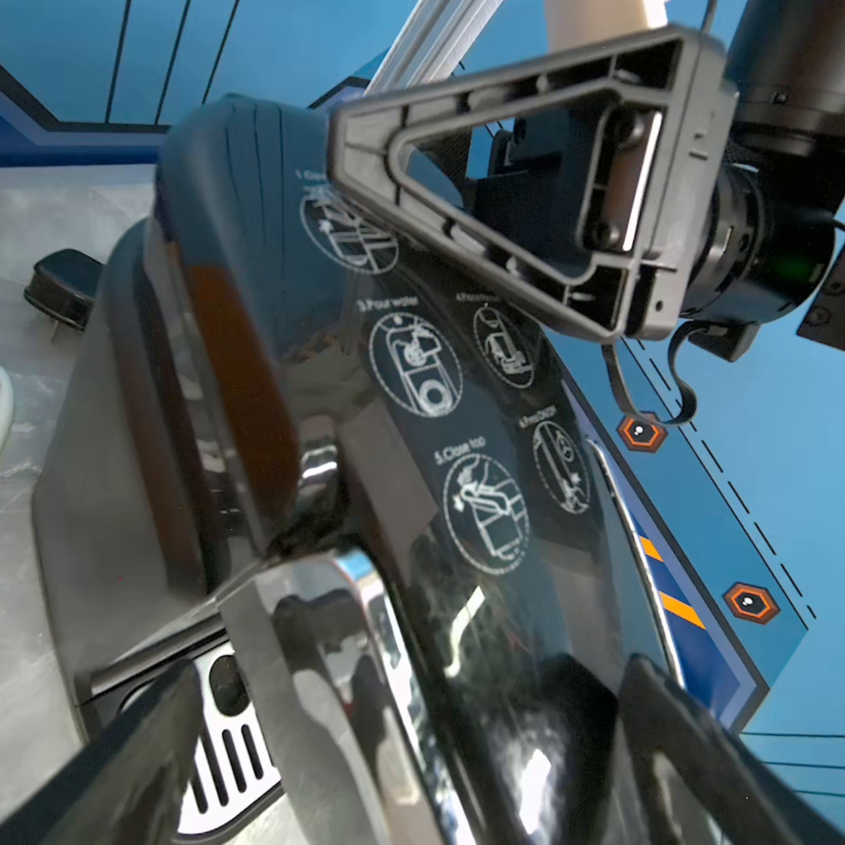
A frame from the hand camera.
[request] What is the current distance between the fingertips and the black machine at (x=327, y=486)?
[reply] Approximately 0.04 metres.
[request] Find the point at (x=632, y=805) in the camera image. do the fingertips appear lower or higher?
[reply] Higher.
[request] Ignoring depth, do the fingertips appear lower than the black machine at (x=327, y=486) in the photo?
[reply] Yes.
